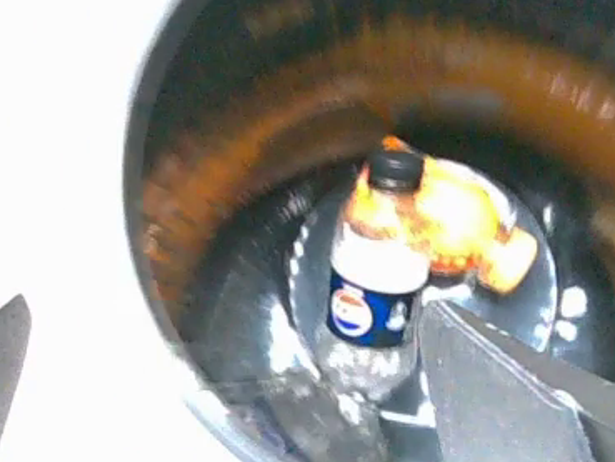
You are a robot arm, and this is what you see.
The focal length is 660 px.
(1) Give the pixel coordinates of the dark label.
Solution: <377, 287>
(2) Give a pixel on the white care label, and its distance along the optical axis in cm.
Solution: White care label not found
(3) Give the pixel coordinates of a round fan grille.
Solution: Not found
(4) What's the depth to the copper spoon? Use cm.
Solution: No copper spoon in this image
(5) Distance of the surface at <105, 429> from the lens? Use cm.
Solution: 47.1 centimetres
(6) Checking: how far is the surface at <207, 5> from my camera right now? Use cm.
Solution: 24.9 centimetres
